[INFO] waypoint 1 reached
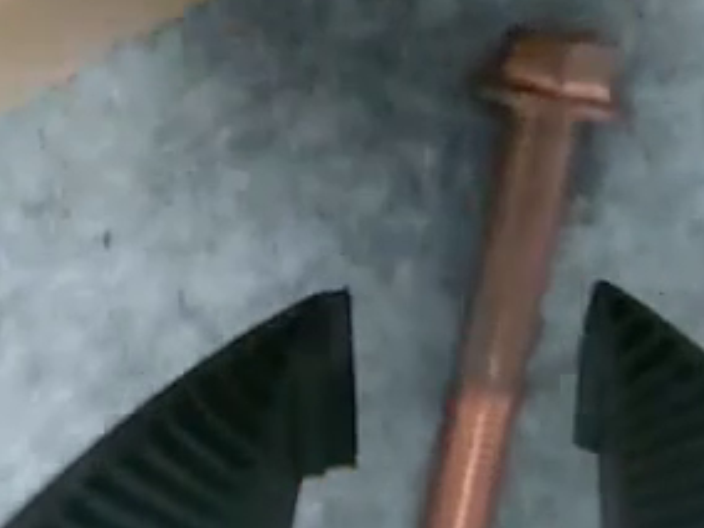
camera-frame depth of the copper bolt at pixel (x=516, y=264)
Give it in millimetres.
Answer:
147 mm
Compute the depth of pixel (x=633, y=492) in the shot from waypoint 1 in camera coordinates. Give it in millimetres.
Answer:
97 mm
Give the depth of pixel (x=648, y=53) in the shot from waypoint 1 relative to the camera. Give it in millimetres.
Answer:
150 mm
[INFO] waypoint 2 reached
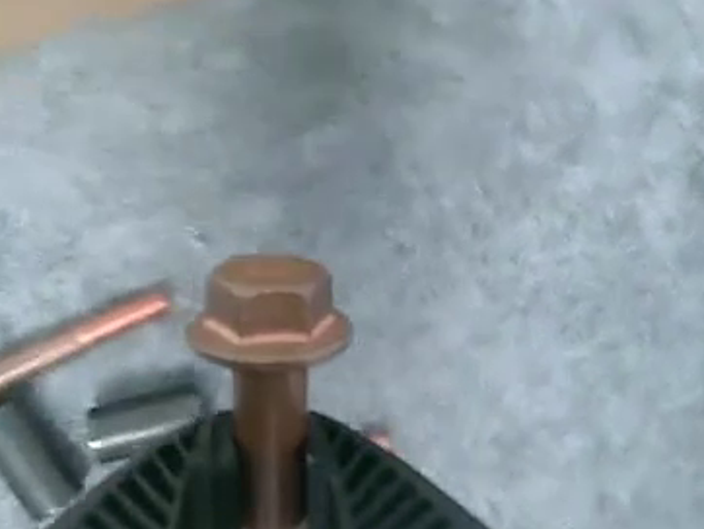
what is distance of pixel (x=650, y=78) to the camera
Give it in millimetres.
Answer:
302 mm
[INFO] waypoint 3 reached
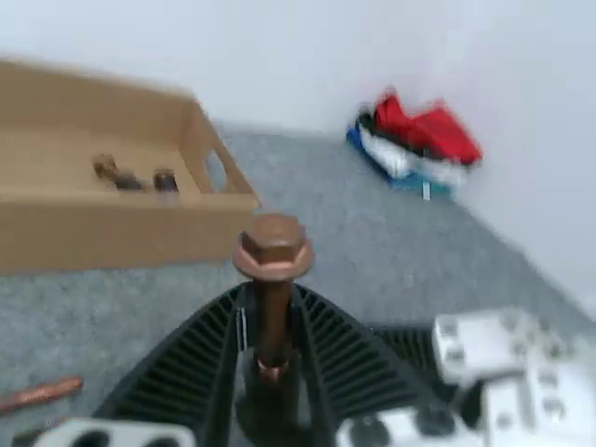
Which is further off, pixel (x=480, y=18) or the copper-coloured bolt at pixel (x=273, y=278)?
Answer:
pixel (x=480, y=18)
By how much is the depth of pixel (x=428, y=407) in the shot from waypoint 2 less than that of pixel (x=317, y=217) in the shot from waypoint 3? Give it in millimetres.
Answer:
202 mm
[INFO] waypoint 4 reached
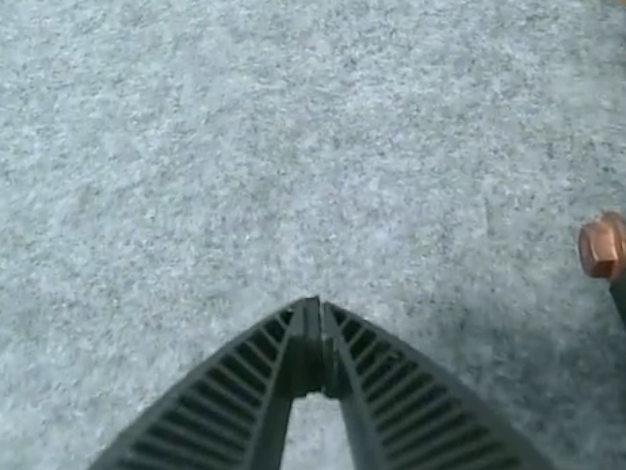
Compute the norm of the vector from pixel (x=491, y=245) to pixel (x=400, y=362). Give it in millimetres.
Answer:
93 mm
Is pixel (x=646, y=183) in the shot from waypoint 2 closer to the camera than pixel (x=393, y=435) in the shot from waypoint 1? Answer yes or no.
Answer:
no
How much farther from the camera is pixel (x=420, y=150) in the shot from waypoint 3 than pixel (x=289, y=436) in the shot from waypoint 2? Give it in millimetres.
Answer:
542 mm
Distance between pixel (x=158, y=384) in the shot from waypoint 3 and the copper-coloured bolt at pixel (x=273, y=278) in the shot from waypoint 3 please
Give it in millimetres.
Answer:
34 mm
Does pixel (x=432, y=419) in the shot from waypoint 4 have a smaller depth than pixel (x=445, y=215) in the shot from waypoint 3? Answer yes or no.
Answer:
yes
